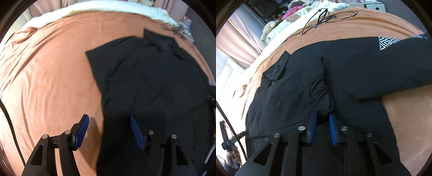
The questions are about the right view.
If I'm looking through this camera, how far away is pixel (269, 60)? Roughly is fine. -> Somewhere near 50 cm.
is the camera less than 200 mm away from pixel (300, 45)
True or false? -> False.
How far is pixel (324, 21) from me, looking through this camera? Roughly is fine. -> Pixel (324, 21) sits about 34 cm away.
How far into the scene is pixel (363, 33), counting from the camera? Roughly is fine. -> It's 18 cm away.
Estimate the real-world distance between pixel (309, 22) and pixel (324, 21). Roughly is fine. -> About 19 cm apart.
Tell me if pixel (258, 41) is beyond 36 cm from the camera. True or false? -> True.
